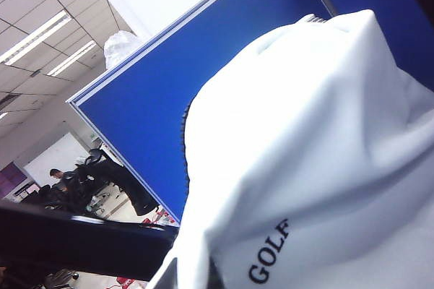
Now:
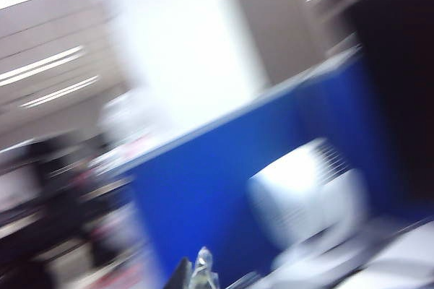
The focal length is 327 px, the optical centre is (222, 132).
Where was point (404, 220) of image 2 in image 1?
out of view
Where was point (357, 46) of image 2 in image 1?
out of view
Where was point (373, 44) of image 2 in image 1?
out of view
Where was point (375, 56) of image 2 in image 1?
out of view
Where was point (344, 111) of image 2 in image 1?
out of view
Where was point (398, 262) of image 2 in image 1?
out of view
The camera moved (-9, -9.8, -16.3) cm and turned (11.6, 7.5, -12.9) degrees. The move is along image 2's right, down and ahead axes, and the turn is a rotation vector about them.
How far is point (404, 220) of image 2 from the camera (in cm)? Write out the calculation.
In image 1: out of view, so can't triangulate
Depth ≈ 81.5 cm
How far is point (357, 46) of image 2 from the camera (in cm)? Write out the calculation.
In image 1: out of view, so can't triangulate
Depth ≈ 56.2 cm
